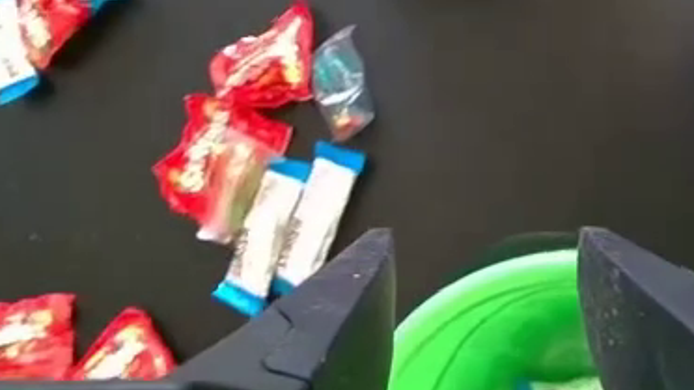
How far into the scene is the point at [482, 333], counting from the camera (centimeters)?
25.8cm.
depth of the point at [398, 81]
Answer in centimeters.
35.9cm.
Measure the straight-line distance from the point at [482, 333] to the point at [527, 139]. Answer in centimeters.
12.0cm.
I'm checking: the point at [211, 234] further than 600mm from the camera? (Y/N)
N.
